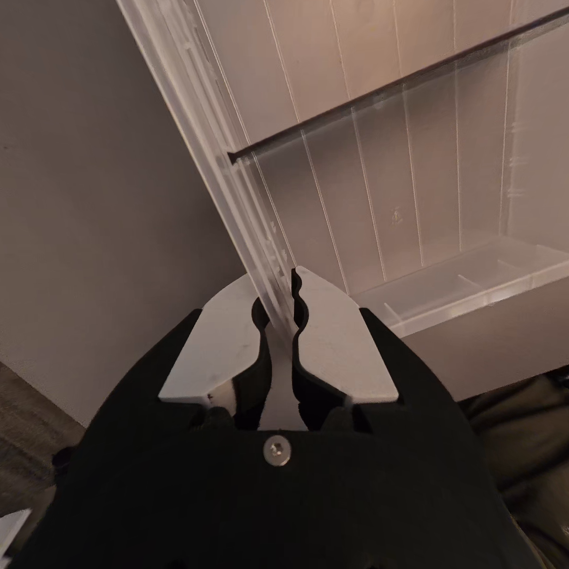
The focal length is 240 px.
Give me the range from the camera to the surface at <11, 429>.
1186 mm
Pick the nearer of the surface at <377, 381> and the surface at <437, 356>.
The surface at <377, 381>
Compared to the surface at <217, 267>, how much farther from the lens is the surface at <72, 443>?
1097 mm
